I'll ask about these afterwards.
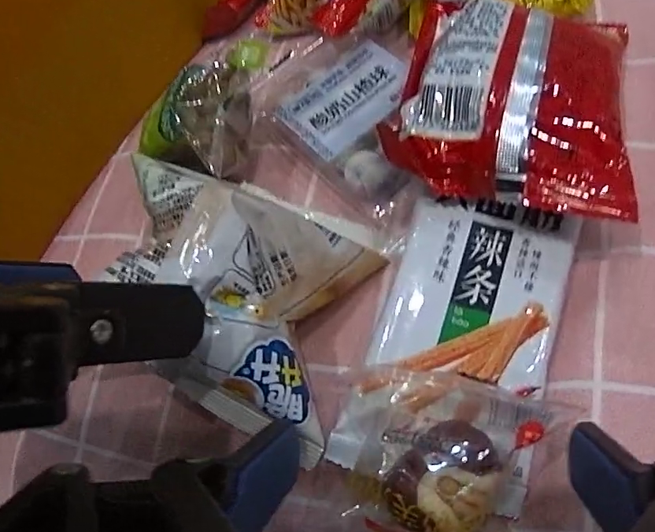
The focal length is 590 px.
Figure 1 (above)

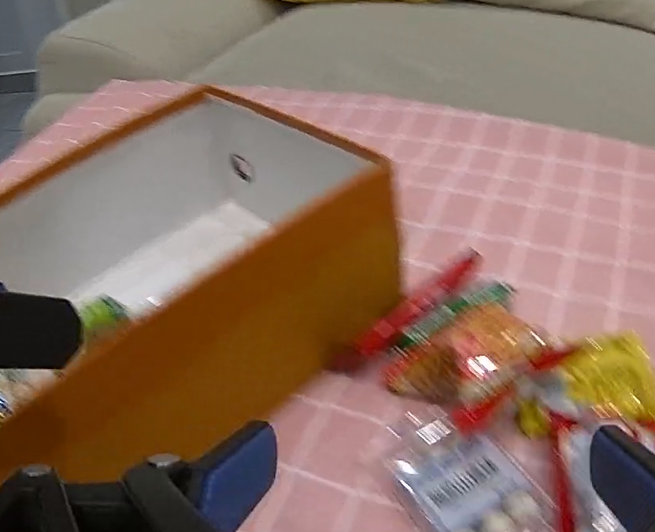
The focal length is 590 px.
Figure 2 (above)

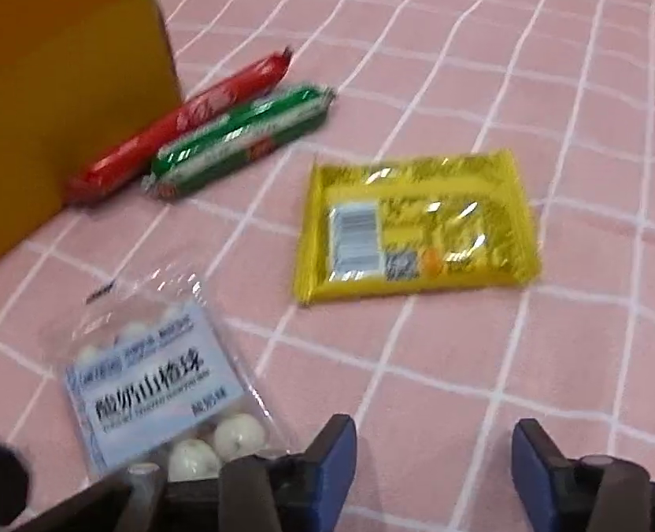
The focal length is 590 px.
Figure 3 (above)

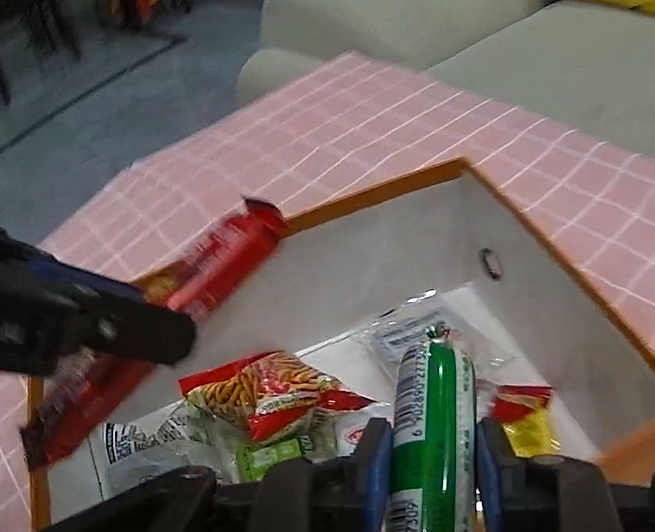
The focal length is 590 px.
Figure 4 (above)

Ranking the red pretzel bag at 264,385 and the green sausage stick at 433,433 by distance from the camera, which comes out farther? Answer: the red pretzel bag
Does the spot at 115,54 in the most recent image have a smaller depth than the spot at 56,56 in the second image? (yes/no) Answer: no
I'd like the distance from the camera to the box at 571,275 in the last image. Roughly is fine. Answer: approximately 275 mm
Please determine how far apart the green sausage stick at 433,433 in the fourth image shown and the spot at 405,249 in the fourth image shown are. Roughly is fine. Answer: approximately 260 mm
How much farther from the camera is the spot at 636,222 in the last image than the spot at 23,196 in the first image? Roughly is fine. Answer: 183 mm
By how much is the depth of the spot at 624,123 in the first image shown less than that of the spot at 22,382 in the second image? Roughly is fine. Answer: 133 mm
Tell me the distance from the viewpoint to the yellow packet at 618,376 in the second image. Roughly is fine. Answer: approximately 306 mm
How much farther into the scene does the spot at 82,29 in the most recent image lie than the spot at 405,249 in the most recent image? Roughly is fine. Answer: approximately 2366 mm
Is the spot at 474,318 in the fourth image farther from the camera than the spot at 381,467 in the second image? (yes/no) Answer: yes
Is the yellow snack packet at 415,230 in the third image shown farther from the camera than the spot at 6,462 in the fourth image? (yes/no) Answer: no
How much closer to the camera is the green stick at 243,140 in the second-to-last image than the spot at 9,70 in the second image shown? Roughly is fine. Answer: 1943 mm
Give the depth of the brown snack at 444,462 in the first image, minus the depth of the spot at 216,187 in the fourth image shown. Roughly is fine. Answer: -439 mm
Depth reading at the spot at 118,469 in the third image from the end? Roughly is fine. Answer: approximately 272 mm
